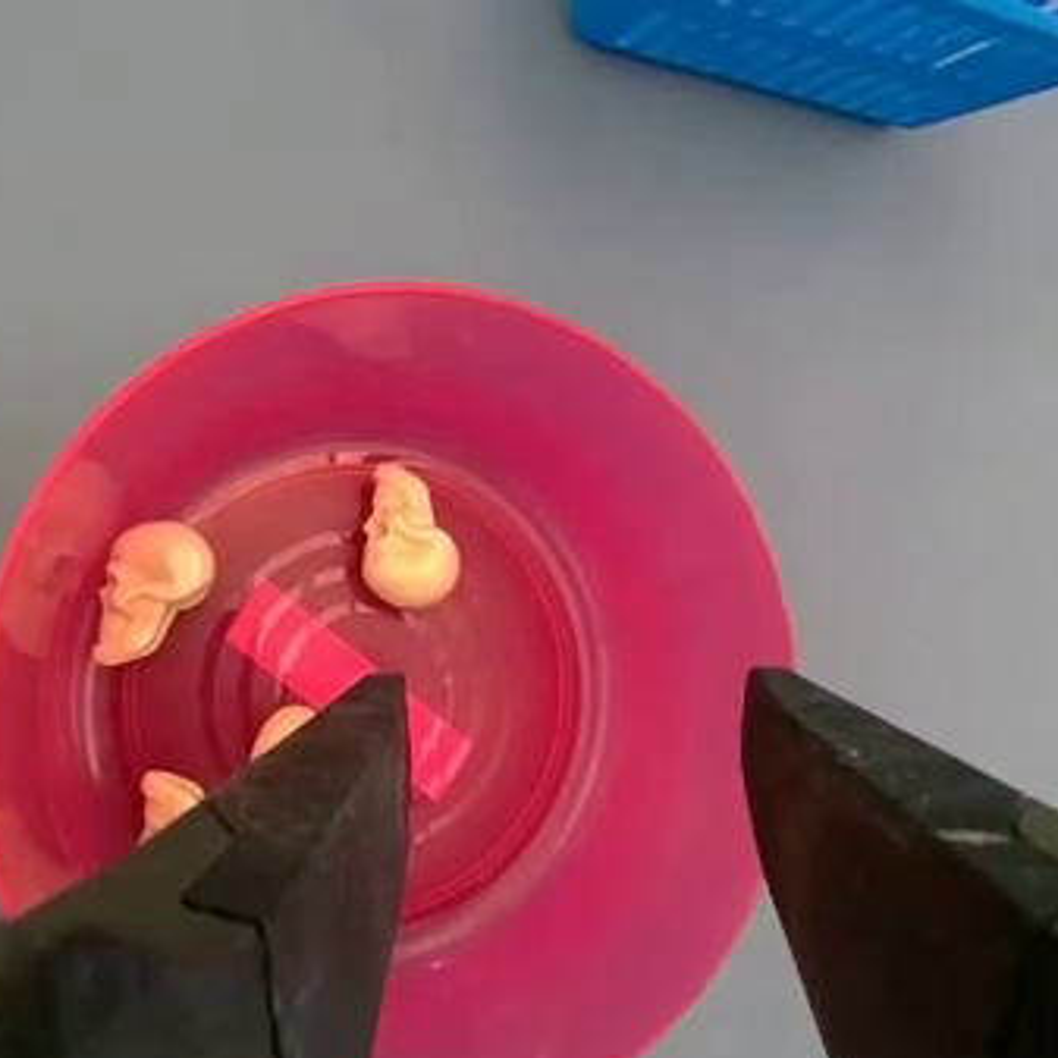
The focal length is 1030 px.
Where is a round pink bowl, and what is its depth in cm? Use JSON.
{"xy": [670, 598], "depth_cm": 17.6}
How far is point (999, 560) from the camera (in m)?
0.24
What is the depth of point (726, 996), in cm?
20.1
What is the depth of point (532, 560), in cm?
19.0
